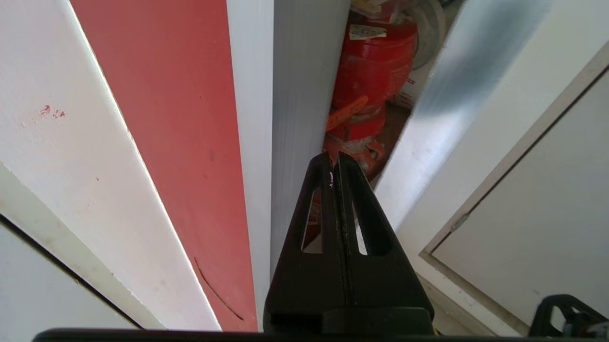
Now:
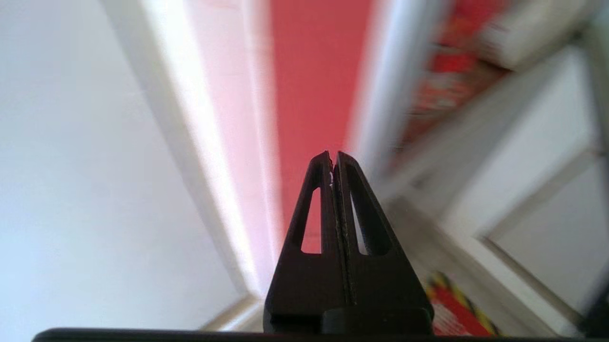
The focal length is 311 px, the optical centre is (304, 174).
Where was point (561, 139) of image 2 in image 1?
[480, 164]
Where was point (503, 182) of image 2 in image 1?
[436, 205]
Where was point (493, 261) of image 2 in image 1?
[438, 276]
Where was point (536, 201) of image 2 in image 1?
[467, 219]
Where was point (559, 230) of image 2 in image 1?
[490, 243]
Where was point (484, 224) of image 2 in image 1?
[428, 243]
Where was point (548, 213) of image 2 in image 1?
[479, 229]
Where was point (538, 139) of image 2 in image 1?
[461, 165]
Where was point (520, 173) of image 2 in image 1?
[449, 196]
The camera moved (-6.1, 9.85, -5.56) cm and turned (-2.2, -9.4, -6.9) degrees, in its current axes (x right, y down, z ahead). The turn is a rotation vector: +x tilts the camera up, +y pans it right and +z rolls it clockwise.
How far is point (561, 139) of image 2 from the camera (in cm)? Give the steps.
Match in image 1: (480, 164)
Lens distortion: small
Corrected for the turn = (480, 164) rotated by (2.2, 9.4, 6.9) degrees = (556, 177)
Disparity in y = 177 - 139 = 38 px
Pixels from centre = 177 - 174 = 3 px
Depth = (focal length * move down - pixels from centre * move ahead) / disparity = (311 * 9.85 - 3 * (-5.56)) / 38 = (3063.35 - (-16.68)) / 38 = 3080.03 / 38 = 81.1 cm
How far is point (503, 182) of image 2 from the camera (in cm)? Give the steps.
Match in image 1: (436, 205)
Lens distortion: small
Corrected for the turn = (436, 205) rotated by (2.2, 9.4, 6.9) degrees = (496, 215)
Disparity in y = 215 - 182 = 33 px
Pixels from centre = 215 - 174 = 41 px
Depth = (focal length * move down - pixels from centre * move ahead) / disparity = (311 * 9.85 - 41 * (-5.56)) / 33 = (3063.35 - (-227.96)) / 33 = 3291.31 / 33 = 99.7 cm
